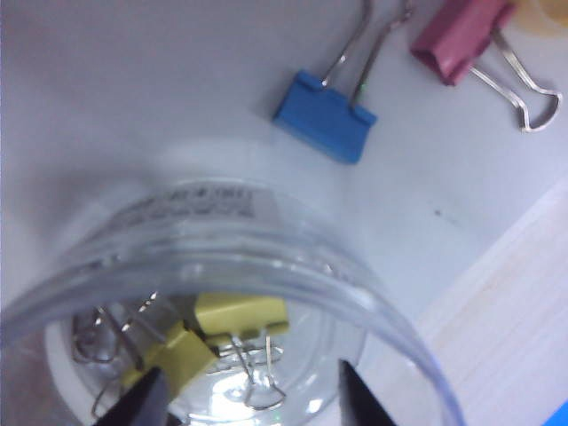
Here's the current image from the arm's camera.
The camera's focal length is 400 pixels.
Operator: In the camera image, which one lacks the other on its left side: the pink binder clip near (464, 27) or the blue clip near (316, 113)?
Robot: the blue clip
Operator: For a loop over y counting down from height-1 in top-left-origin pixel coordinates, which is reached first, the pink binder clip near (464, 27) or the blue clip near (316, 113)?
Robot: the blue clip
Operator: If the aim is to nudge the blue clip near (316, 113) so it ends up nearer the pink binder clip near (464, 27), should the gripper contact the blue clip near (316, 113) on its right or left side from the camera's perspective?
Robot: left
